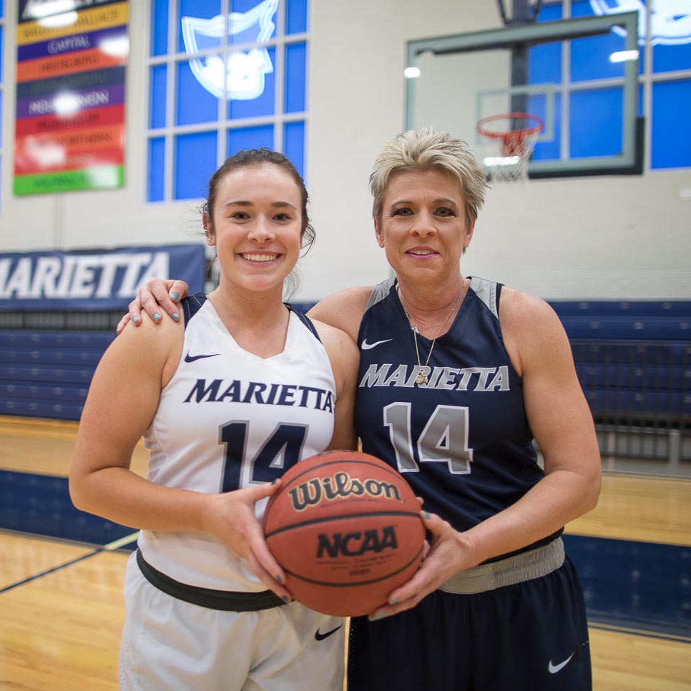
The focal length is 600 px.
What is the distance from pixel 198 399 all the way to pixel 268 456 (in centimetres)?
16

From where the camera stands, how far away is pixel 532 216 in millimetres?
5575

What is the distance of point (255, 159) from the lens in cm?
114

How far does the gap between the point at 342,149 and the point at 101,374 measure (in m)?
5.55

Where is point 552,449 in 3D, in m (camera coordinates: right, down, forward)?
(0.40, 0.20, 1.15)

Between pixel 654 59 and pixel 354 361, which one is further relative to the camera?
pixel 654 59

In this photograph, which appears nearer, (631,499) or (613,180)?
(631,499)

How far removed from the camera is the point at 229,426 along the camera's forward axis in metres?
1.04

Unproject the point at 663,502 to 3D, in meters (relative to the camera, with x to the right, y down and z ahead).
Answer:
(2.04, 1.01, 3.85)

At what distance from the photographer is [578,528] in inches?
131

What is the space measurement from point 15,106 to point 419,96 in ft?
17.6

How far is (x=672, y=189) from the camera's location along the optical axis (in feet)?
17.0

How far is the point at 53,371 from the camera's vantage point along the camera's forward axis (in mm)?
6702

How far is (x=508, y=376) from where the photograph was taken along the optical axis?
1.16 metres

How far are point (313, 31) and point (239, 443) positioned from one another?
6239 mm

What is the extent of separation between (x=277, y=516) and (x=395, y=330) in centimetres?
48

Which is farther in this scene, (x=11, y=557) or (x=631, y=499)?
(x=631, y=499)

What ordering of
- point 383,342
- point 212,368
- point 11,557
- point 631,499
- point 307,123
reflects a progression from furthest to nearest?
point 307,123 → point 631,499 → point 11,557 → point 383,342 → point 212,368

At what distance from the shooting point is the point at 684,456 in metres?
4.67

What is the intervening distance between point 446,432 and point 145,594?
0.63 metres

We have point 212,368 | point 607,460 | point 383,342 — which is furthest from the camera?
point 607,460

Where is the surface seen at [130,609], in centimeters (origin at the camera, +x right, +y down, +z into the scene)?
(-40, 49, 111)

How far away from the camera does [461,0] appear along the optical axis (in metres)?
5.71
